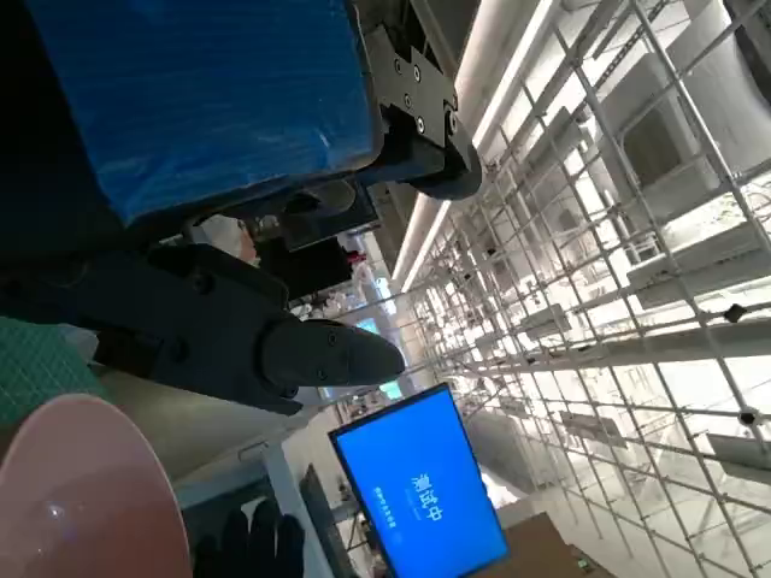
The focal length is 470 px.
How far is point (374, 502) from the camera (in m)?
1.150
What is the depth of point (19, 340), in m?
0.391
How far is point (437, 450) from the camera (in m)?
1.199
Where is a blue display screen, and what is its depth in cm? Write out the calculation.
Location: (422, 507)
Endpoints: (367, 517), (478, 468)
Size in the image = √((478 - 367)² + (517 - 468)²) = 121 px
Real size ≈ 30.9 cm
Depth = focal length × real size / size in the image = 470 × 30.9 / 121 = 120.0 cm
